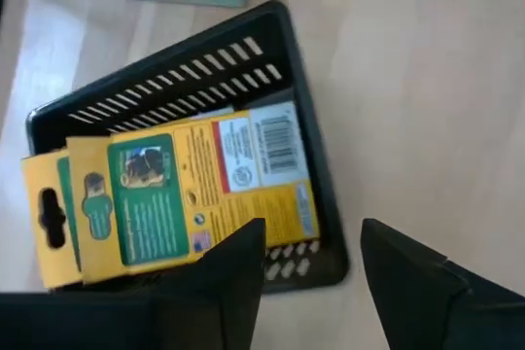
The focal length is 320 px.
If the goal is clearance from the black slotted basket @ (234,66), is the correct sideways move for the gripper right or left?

right

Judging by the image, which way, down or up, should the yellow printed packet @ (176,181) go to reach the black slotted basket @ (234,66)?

up

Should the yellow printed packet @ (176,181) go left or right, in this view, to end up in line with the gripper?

right

